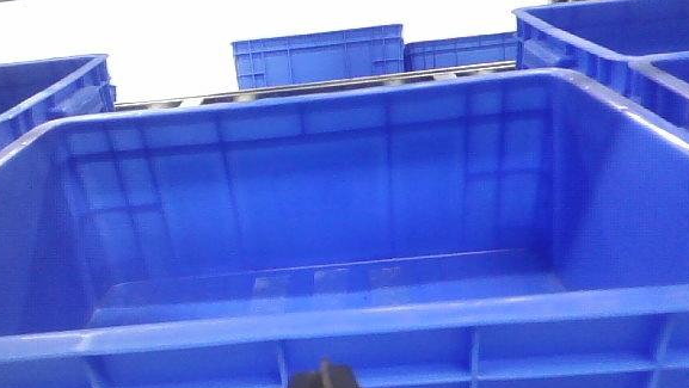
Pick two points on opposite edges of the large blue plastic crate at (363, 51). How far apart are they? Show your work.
Physical size ≈ 39.9 cm
Opposite edges: (235, 66), (402, 47)
Apparent size = sqrt((402 - 235)^2 + (66 - 47)^2) = 168 px
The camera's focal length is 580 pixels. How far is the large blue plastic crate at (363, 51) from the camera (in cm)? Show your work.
Depth = focal length * physical size / apparent size = 580 * 39.9 / 168 = 137.8 cm
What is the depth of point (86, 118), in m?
0.480
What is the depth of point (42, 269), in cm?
43.5
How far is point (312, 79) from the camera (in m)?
1.412
